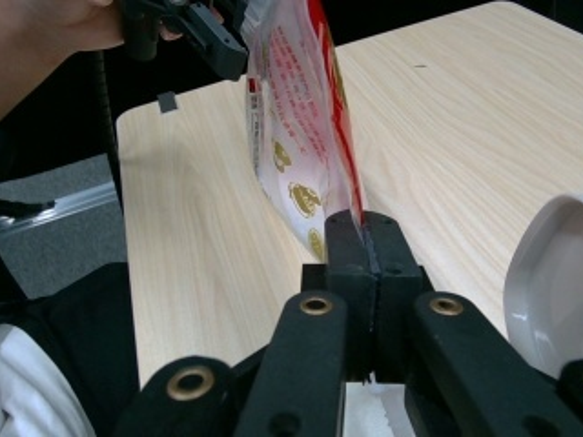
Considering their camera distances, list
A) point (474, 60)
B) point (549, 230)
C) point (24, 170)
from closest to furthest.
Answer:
point (549, 230) < point (474, 60) < point (24, 170)

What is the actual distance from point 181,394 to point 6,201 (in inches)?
60.95

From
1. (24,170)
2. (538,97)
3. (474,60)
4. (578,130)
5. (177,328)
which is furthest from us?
(24,170)

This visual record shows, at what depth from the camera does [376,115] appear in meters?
0.434

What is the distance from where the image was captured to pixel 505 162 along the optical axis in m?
0.355

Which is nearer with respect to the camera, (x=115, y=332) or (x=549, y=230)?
(x=549, y=230)

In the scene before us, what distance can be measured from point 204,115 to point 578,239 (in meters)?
0.435

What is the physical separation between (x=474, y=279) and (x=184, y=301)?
22.2 cm

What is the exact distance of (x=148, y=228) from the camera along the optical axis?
377 mm

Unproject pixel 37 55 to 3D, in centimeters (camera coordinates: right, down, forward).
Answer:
(-20.0, -12.9, 32.8)

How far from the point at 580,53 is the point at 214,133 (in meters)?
0.453

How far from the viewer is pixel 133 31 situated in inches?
11.94

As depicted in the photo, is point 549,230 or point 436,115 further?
point 436,115

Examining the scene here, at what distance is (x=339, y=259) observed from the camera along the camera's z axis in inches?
3.37

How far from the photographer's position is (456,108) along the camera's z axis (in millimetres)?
421

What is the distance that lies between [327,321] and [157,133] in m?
0.454

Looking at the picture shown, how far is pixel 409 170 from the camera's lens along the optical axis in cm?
37.0

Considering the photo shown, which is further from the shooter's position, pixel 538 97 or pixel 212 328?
pixel 538 97

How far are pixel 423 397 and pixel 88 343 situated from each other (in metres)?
0.383

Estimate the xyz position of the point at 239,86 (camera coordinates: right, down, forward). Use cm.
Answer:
(-6.6, -17.1, 51.9)

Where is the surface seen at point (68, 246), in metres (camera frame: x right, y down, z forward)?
(-0.665, 0.084, 1.240)

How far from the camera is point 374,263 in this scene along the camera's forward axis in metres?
0.086

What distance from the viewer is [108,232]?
4.106 ft
